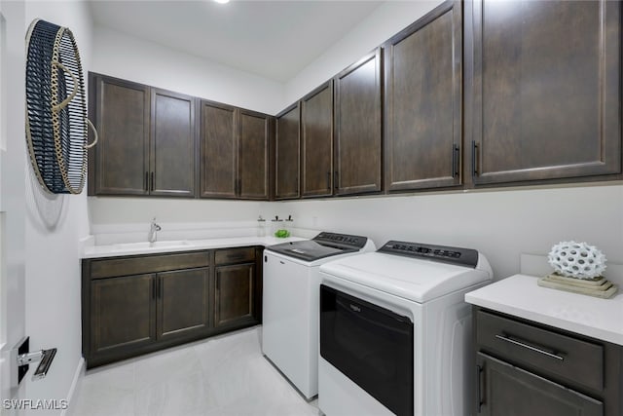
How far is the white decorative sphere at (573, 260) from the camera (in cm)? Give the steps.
Endpoints: (547, 257), (606, 264)
Physical size ≈ 25.2 cm
Apparent size = √((606 − 547)² + (264 − 257)²) = 59 px
Focal length ≈ 270 px
Depth = focal length × physical size ÷ apparent size = 270 × 25.2 ÷ 59 = 115.3 cm
